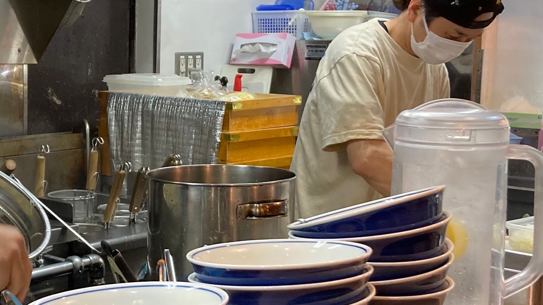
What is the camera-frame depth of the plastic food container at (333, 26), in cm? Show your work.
Edges: (307, 18), (368, 18)
Physical size parallel to the image plane ~ 35.5 cm
Size in the image = 368 - 307 = 61 px
Focal length ~ 920 px
Distance = focal length * physical size / size in the image = 920 * 35.5 / 61 = 535.4 cm
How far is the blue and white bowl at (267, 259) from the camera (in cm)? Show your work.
Edges: (186, 259), (368, 259)
Physical size parallel to the image plane ~ 21.0 cm
Size in the image = 368 - 186 = 182 px
Distance = focal length * physical size / size in the image = 920 * 21.0 / 182 = 106.2 cm
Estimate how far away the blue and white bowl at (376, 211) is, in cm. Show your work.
Edges: (291, 235), (442, 199)
Physical size parallel to the image plane ~ 20.3 cm
Size in the image = sqrt((442 - 291)**2 + (235 - 199)**2) = 155 px
Distance = focal length * physical size / size in the image = 920 * 20.3 / 155 = 120.5 cm
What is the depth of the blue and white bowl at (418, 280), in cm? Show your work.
Edges: (371, 283), (451, 257)
Physical size parallel to the image plane ~ 10.9 cm
Size in the image = sqrt((451 - 371)**2 + (283 - 257)**2) = 84 px
Distance = focal length * physical size / size in the image = 920 * 10.9 / 84 = 119.4 cm
